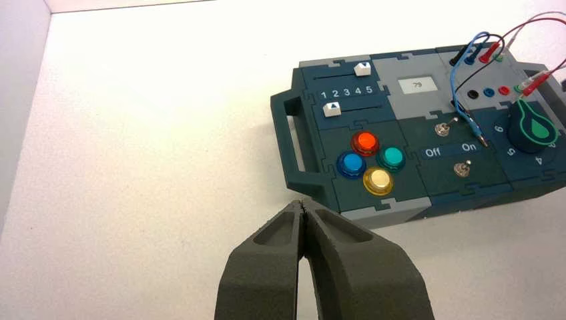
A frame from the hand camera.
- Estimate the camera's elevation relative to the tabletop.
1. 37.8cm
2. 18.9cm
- 1
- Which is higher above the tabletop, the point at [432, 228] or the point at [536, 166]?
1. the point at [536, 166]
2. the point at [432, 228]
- 1
